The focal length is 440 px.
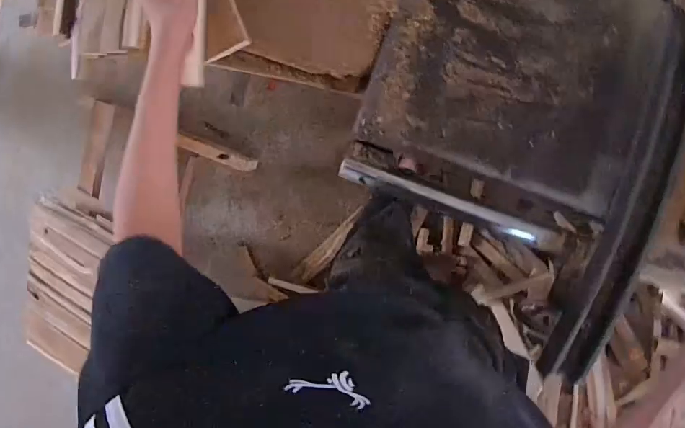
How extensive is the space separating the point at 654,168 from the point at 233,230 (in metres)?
1.316

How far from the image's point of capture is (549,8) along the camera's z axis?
526 mm

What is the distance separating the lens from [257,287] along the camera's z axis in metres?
1.449

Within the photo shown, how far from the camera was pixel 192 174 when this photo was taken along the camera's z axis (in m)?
1.581

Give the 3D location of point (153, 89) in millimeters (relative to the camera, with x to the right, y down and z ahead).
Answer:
(-207, -126, 434)

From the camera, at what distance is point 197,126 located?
1428 millimetres

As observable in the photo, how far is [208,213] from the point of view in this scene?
5.092 feet

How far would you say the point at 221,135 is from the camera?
1452mm

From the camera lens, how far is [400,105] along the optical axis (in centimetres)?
58.6

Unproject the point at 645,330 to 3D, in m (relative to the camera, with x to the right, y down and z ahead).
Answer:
(0.748, 0.337, 0.908)

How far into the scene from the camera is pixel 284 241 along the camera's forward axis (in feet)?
5.098

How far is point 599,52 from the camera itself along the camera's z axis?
528 millimetres

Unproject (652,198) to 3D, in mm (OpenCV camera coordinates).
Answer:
(440, -2, 522)
